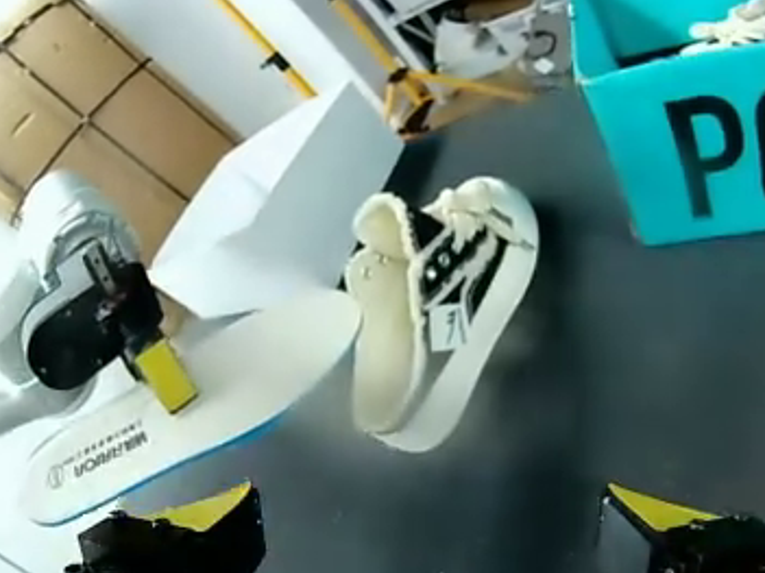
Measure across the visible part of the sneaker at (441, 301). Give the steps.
True size ≈ 19.6 cm
Edge pixels: (441, 194), (441, 436)
Size in the image = 436 − 194 = 242 px
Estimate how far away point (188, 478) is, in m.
0.540
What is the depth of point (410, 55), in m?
2.156
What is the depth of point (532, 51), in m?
1.559
